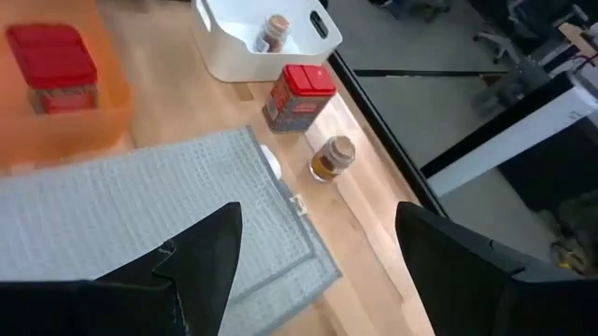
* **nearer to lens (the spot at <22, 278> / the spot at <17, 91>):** spot at <22, 278>
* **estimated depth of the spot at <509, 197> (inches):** 87.0
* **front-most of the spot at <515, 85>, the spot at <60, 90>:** spot at <60, 90>
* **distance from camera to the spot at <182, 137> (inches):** 13.7
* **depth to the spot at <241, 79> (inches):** 16.8
